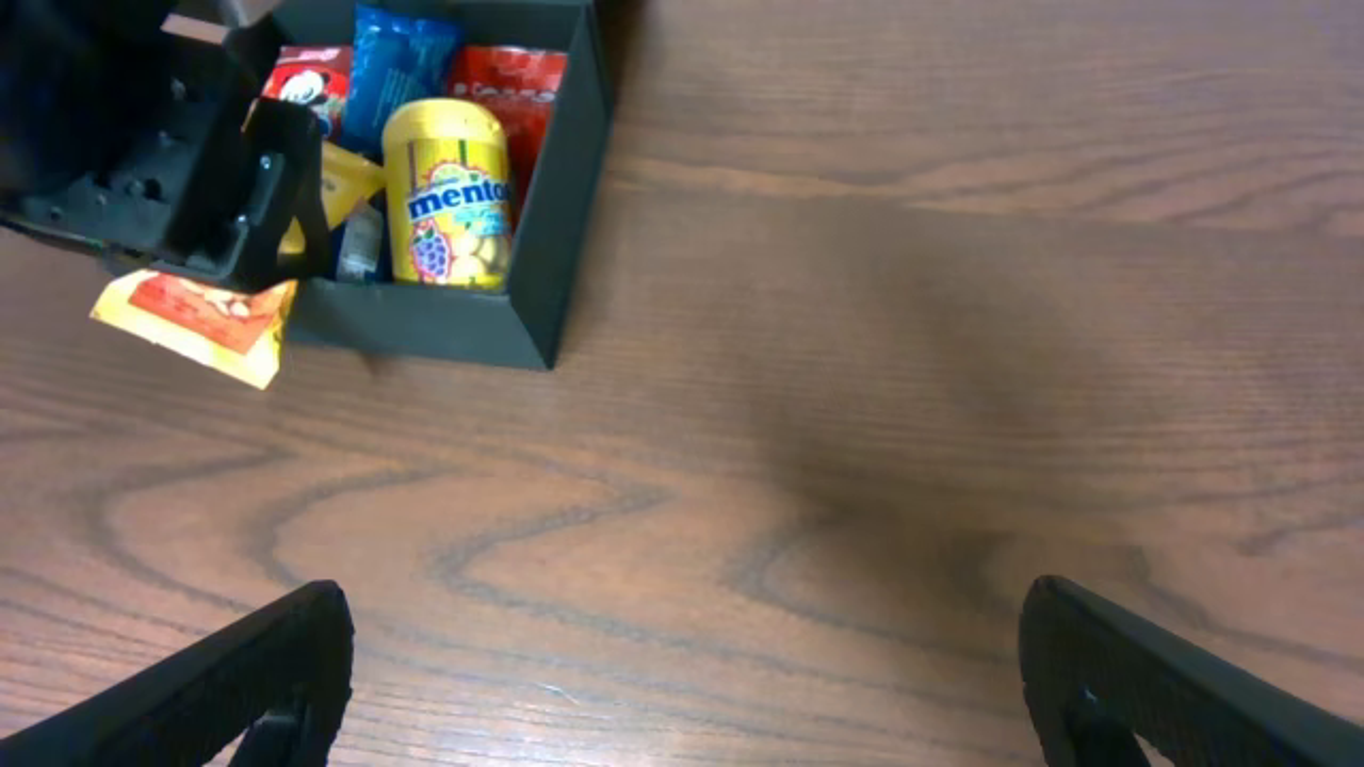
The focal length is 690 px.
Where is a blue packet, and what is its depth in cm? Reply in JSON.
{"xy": [406, 45], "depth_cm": 36.5}
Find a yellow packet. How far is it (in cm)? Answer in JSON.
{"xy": [220, 327], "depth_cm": 27.3}
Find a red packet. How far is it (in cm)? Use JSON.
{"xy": [508, 77], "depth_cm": 38.4}
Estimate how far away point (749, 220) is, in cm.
39.1
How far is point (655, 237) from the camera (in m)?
0.391
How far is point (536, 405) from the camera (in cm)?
35.3
